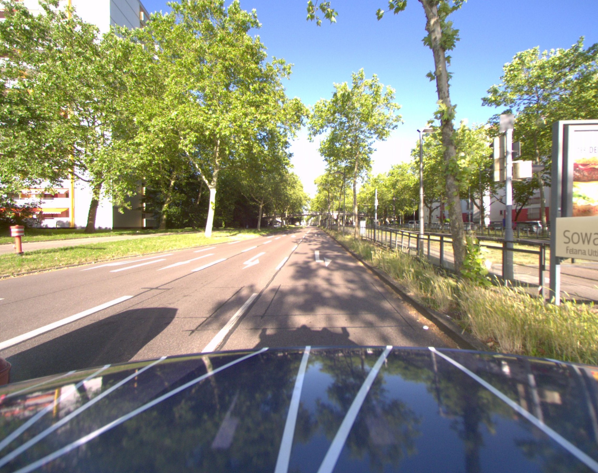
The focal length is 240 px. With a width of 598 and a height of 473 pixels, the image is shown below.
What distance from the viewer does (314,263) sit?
10.2m

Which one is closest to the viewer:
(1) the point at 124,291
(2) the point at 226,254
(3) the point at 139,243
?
(1) the point at 124,291

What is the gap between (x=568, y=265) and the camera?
307cm

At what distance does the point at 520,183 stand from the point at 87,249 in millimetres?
18194

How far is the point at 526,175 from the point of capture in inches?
200

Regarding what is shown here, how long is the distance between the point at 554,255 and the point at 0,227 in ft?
88.7

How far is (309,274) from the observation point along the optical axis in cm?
796

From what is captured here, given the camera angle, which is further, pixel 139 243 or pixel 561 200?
pixel 139 243

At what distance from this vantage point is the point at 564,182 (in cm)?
301

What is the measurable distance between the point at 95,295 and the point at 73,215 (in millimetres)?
39575

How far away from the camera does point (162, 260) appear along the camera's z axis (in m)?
12.2

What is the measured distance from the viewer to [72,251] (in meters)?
12.4

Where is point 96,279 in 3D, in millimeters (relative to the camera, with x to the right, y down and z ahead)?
(-6790, 1426, 8406)

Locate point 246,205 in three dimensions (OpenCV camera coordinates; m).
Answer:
(-12.83, -7.74, 59.18)

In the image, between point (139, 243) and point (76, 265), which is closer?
point (76, 265)

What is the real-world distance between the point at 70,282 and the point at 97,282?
2.79 ft

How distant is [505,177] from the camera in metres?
5.40

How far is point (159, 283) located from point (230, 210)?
4738 cm

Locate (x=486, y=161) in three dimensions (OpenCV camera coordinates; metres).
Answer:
(24.27, -9.75, 29.78)

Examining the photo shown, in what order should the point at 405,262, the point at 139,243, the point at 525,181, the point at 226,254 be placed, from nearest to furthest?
the point at 525,181, the point at 405,262, the point at 226,254, the point at 139,243

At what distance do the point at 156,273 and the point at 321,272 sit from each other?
6105mm

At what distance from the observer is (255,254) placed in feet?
46.0

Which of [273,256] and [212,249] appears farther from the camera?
[212,249]
